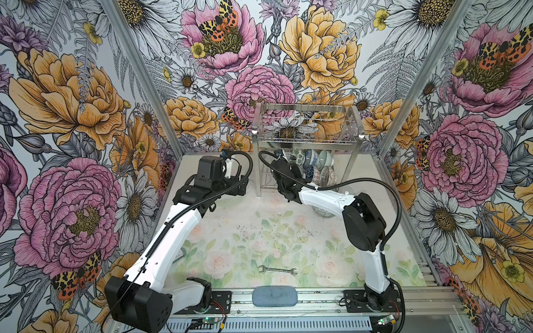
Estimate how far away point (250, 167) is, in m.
0.580
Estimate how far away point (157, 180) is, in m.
1.031
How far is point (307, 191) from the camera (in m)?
0.664
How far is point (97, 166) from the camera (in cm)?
67.1
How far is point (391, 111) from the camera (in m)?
1.075
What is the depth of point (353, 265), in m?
0.842
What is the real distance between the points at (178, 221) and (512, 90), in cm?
96.4
